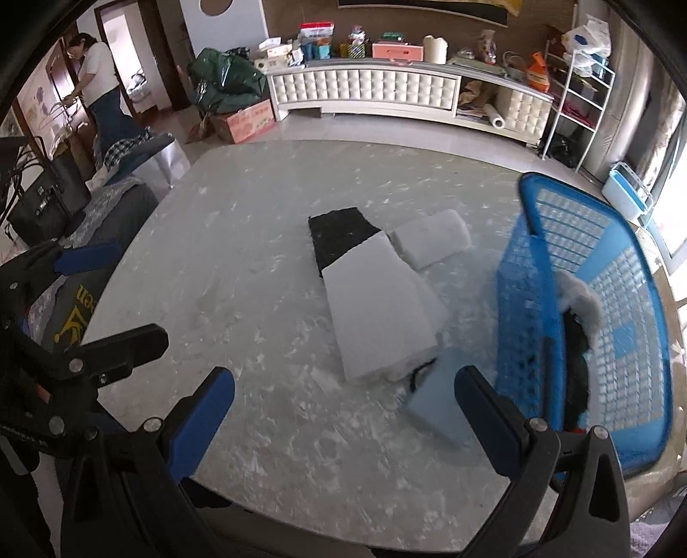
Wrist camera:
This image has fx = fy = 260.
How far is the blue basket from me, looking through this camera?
19.8 cm.
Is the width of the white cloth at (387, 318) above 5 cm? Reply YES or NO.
YES.
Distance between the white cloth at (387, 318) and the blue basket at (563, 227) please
21.5 cm.
